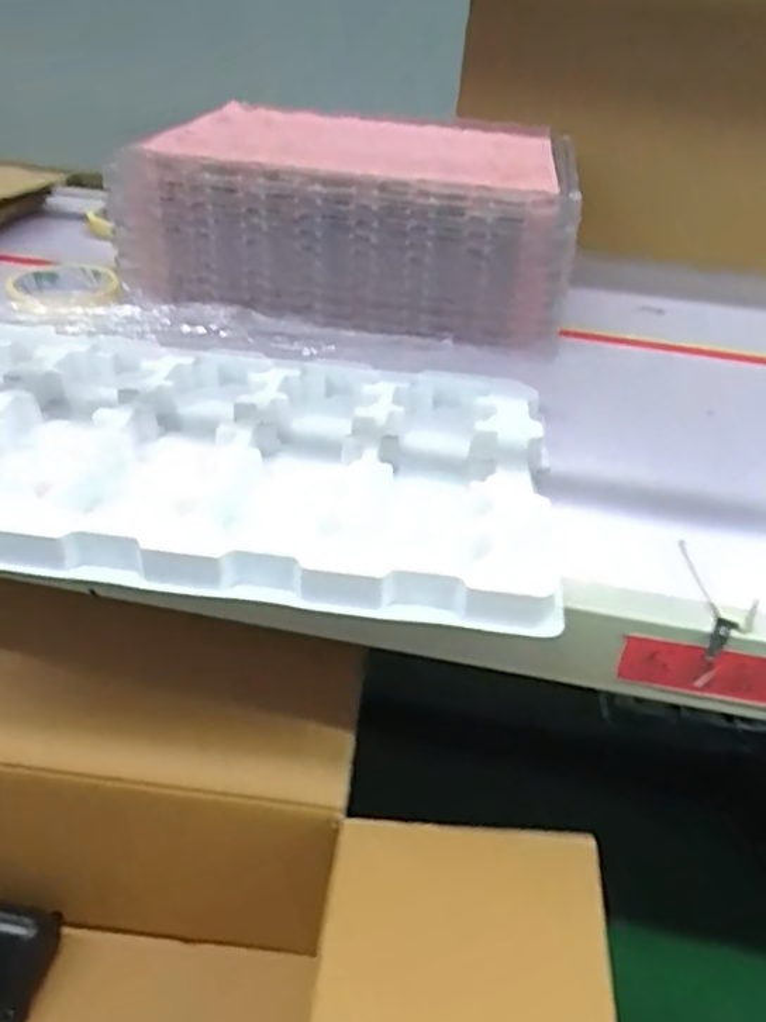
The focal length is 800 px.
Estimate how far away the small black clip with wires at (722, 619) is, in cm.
41.3
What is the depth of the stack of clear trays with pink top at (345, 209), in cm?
68.7
